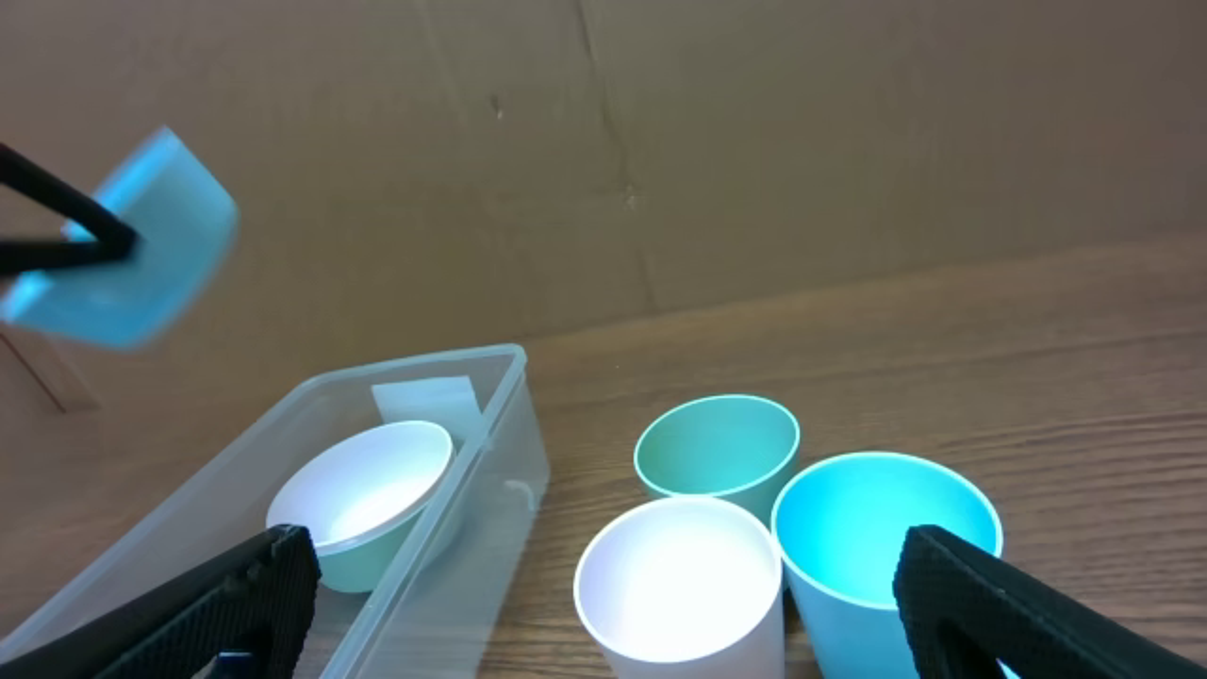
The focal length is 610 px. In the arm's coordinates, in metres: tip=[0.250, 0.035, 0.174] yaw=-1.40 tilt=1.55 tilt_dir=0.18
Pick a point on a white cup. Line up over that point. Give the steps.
White cup: at (681, 566)
Going straight down, the gripper lands: below the picture
Error right in the picture: about 0.003 m
Error up in the picture: about 0.105 m
Picture right, in the arm's axes = (cos(yaw), sin(yaw)) = (cos(-1.40), sin(-1.40)) = (0.170, -0.985)
Picture up, in the arm's axes = (-sin(yaw), cos(yaw)) = (0.985, 0.170)
Move = error right * picture right + error up * picture up = 0.003 * (0.170, -0.985) + 0.105 * (0.985, 0.170) = (0.104, 0.015) m
Target = tip + move = (0.250, 0.035) + (0.104, 0.015) = (0.354, 0.050) m
Distance to move = sqrt(0.104^2 + 0.015^2) = 0.105 m
Already lined up (within 0.02 m)? 0.105 >= 0.02, so no
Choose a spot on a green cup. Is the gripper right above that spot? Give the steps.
Green cup: at (719, 446)
Going straight down, the gripper lands: below the picture
Error right in the picture: about 0.030 m
Error up in the picture: about 0.199 m
Picture right, in the arm's axes = (cos(yaw), sin(yaw)) = (cos(-1.40), sin(-1.40)) = (0.170, -0.985)
Picture up, in the arm's axes = (-sin(yaw), cos(yaw)) = (0.985, 0.170)
Move = error right * picture right + error up * picture up = 0.030 * (0.170, -0.985) + 0.199 * (0.985, 0.170) = (0.201, 0.004) m
Target = tip + move = (0.250, 0.035) + (0.201, 0.004) = (0.451, 0.039) m
Distance to move = sqrt(0.201^2 + 0.004^2) = 0.201 m
Lined up (within 0.02 m)? 0.201 >= 0.02, so no
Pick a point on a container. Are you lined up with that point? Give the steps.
Container: at (408, 630)
Going straight down, the gripper lands: below the picture
Error right in the picture: about -0.112 m
Error up in the picture: about 0.100 m
Picture right, in the arm's axes = (cos(yaw), sin(yaw)) = (cos(-1.40), sin(-1.40)) = (0.170, -0.985)
Picture up, in the arm's axes = (-sin(yaw), cos(yaw)) = (0.985, 0.170)
Move = error right * picture right + error up * picture up = -0.112 * (0.170, -0.985) + 0.100 * (0.985, 0.170) = (0.079, 0.127) m
Target = tip + move = (0.250, 0.035) + (0.079, 0.127) = (0.329, 0.162) m
Distance to move = sqrt(0.079^2 + 0.127^2) = 0.150 m
Lined up (within 0.02 m)? 0.150 >= 0.02, so no
